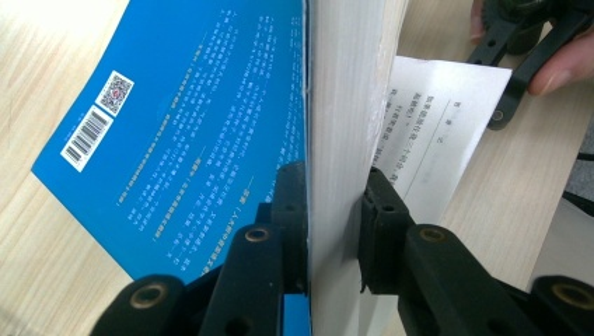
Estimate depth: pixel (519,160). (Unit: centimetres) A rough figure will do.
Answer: 22 cm
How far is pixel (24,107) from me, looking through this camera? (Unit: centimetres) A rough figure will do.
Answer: 25 cm
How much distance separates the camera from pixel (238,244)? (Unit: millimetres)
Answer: 68 mm
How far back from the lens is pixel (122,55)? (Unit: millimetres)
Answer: 237 mm
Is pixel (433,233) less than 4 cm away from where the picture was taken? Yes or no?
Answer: no
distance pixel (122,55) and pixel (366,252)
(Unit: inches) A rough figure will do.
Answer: 10 in
